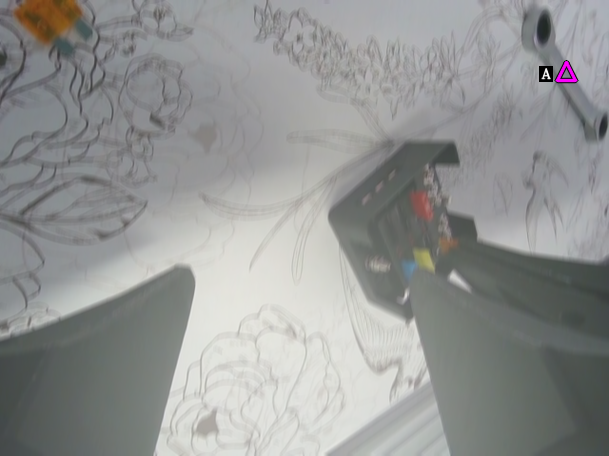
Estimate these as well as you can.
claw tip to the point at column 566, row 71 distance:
0.379 m.
